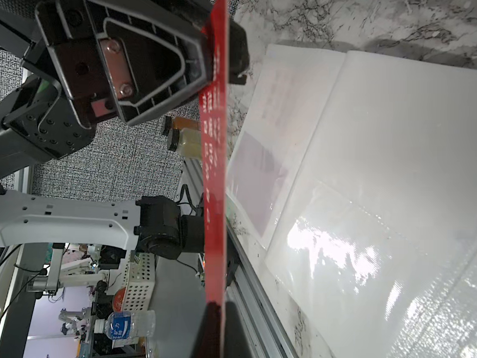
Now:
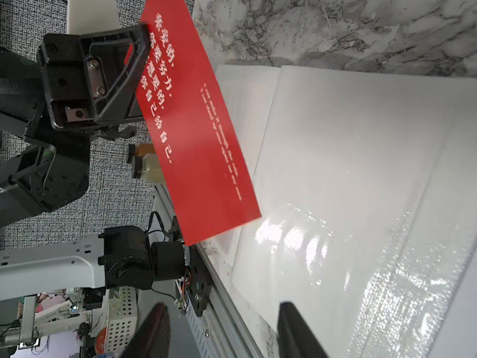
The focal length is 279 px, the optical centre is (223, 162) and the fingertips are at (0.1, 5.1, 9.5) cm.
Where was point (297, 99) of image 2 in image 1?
[363, 88]
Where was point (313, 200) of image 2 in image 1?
[369, 195]
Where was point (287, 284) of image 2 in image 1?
[328, 275]
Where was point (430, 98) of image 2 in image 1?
out of view
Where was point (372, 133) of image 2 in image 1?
[451, 133]
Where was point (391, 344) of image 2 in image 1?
[444, 349]
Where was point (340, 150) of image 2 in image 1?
[409, 146]
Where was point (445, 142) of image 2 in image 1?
out of view
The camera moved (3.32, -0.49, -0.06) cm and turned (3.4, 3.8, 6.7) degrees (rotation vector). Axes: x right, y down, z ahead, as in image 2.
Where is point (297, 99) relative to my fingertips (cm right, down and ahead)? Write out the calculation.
Same point in image 1: (363, 88)
Lens distortion: small
Corrected for the turn = (363, 88) rotated by (-3.4, -3.8, -6.7) degrees = (331, 93)
Parallax in x = 331 - 297 = 34 px
Pixels from centre = 331 - 223 = 108 px
Depth = (focal length * move right - pixels from centre * move ahead) / parallax = (279 * 3.32 - 108 * (-0.06)) / 34 = (926.28 - (-6.48)) / 34 = 932.76 / 34 = 27.4 cm
Right of the camera: about 7.3 cm
Down from the camera: about -5.8 cm
Offset = (right, down, depth) - fingertips = (7.3, -5.8, 27.4) - (0.1, 5.1, 9.5) = (7.2, -10.9, 17.9) cm
Between the fingers? no
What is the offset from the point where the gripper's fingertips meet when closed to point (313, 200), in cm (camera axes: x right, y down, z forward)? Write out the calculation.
Same point in image 1: (369, 195)
Lens distortion: small
Corrected for the turn = (369, 195) rotated by (-3.4, -3.8, -6.7) degrees = (351, 195)
Parallax in x = 351 - 313 = 38 px
Pixels from centre = 351 - 223 = 128 px
Depth = (focal length * move right - pixels from centre * move ahead) / parallax = (279 * 3.32 - 128 * (-0.06)) / 38 = (926.28 - (-7.68)) / 38 = 933.96 / 38 = 24.6 cm
Right of the camera: about 8.0 cm
Down from the camera: about 3.1 cm
Offset = (right, down, depth) - fingertips = (8.0, 3.1, 24.6) - (0.1, 5.1, 9.5) = (7.9, -2.0, 15.1) cm
Between the fingers? no
